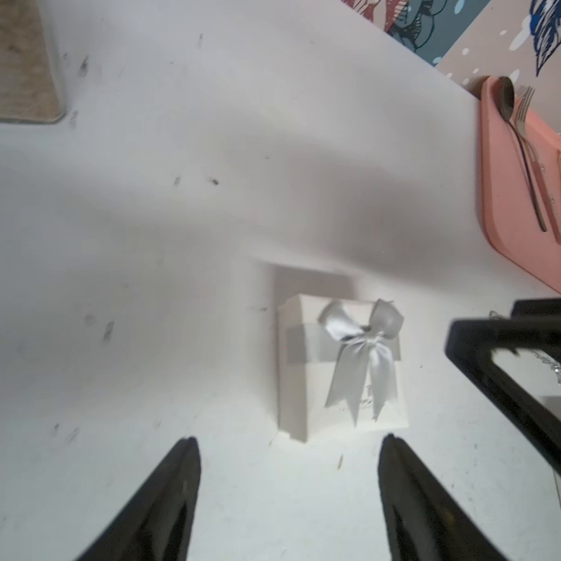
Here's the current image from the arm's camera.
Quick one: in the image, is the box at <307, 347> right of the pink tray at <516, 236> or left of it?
left
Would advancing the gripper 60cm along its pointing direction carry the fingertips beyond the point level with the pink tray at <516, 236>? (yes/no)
yes
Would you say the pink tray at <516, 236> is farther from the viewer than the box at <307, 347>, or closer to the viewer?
farther
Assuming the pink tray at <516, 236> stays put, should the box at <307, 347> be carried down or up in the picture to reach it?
up
